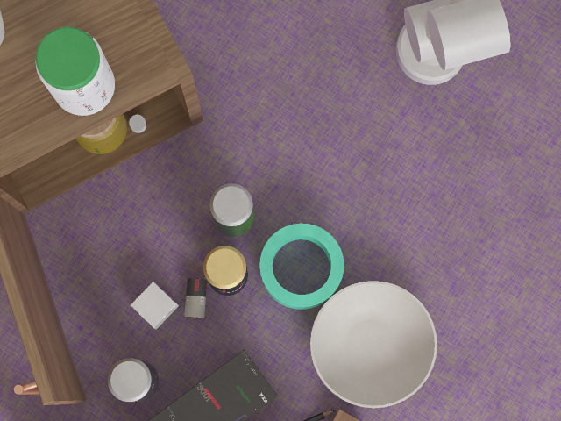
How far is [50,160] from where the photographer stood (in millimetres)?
1978

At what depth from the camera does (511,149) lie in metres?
2.001

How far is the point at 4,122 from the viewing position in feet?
5.597

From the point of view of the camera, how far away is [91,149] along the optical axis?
194.2 centimetres

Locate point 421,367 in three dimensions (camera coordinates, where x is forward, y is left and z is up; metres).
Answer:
(1.938, -0.181, -0.201)

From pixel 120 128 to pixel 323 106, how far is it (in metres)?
0.279

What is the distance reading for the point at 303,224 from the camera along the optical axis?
76.33 inches

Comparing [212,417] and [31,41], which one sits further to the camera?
[212,417]

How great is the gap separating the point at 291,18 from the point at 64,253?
0.434 metres

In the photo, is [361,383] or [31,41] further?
[361,383]

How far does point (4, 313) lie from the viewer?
1.970 meters

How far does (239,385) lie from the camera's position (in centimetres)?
188.5

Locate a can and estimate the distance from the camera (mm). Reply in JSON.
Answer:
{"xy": [232, 210], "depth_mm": 1854}

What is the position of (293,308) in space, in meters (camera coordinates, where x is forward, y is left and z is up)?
(1.969, -0.017, -0.128)

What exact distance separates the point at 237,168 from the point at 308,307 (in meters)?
0.209

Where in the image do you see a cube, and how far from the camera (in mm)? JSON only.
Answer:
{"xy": [154, 305], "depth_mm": 1930}

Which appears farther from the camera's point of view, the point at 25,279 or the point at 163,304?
the point at 163,304

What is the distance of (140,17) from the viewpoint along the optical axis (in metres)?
1.722

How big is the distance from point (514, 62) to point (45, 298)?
2.271 feet
